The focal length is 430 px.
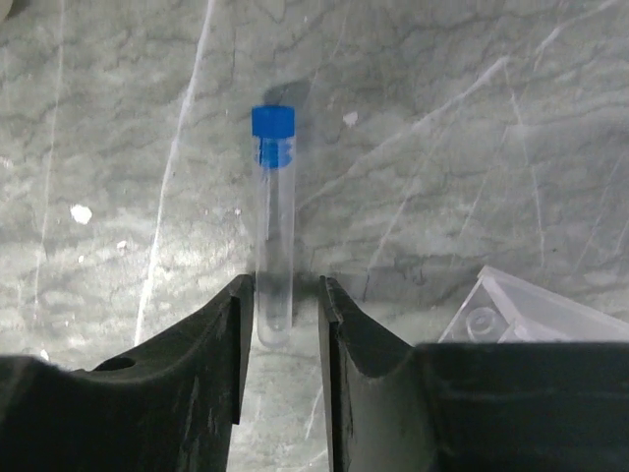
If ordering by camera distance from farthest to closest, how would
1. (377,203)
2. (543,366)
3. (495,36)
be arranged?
(377,203), (495,36), (543,366)

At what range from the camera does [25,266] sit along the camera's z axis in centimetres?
15.5

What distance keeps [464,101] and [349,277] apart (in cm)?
6.7

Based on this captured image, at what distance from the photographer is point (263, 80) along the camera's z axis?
126 millimetres

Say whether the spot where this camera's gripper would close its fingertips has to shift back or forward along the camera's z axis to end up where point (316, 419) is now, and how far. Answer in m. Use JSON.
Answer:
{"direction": "forward", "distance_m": 0.028}

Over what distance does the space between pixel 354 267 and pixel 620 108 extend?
3.64 inches

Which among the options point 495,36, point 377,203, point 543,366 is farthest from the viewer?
point 377,203

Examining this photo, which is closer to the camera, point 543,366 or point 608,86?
point 543,366

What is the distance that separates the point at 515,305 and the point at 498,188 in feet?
0.143

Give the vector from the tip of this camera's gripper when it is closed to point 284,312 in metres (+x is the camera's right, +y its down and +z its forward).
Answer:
(-0.001, 0.010, 0.007)

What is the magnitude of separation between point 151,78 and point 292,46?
0.143 feet

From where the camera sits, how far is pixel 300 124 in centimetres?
13.1

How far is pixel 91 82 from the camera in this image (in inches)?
5.05

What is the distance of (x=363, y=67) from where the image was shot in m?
0.124

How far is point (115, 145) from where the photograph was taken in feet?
0.445

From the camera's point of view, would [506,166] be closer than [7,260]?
Yes

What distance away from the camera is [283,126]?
0.125 meters

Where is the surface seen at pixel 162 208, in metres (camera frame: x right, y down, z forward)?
(-0.052, -0.009, 0.143)

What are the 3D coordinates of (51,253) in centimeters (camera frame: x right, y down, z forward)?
(-9.6, 0.6, 15.2)

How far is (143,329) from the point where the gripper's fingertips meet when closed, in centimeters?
6.1

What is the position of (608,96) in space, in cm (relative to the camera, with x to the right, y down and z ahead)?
(8.5, -4.0, 12.4)

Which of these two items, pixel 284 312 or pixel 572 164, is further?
pixel 284 312

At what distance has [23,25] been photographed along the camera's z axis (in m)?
0.122

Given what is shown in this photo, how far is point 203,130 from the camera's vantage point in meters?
0.133

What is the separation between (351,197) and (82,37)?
0.095 metres

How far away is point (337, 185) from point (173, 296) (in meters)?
0.074

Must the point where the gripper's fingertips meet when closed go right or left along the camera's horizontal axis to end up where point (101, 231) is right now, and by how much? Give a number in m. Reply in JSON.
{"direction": "left", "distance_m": 0.065}
